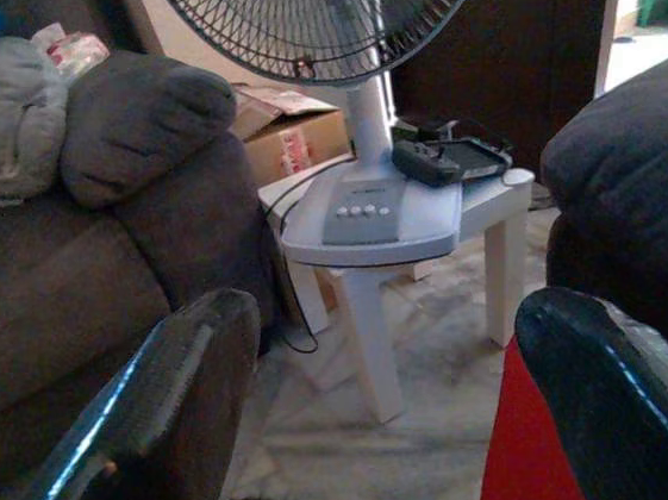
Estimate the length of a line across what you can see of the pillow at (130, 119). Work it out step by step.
Physical size ≈ 23.7 cm
Edges: (61, 169), (200, 70)
Apparent size = sqrt((200 - 61)^2 + (169 - 70)^2) = 171 px
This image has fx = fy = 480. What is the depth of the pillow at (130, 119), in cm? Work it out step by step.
Distance from the camera = focal length * physical size / apparent size = 480 * 23.7 / 171 = 66.5 cm
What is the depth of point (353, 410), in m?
0.84
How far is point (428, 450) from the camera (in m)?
0.76
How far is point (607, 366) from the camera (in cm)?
7.0
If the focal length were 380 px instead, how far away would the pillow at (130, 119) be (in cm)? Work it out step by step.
Distance from the camera = focal length * physical size / apparent size = 380 * 23.7 / 171 = 52.7 cm
